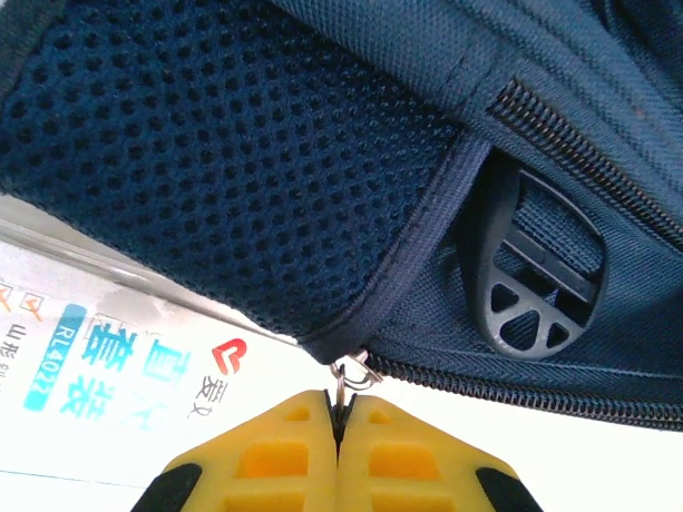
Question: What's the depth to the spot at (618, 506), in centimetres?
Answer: Depth: 17.8 cm.

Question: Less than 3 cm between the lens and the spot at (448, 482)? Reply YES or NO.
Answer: NO.

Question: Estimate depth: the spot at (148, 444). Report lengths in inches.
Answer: Somewhere near 5.1 in.

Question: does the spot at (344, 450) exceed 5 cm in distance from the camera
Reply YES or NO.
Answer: YES.

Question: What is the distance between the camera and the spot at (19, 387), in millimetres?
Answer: About 117 mm.

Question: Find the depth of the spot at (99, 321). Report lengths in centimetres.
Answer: That's 11.9 cm.

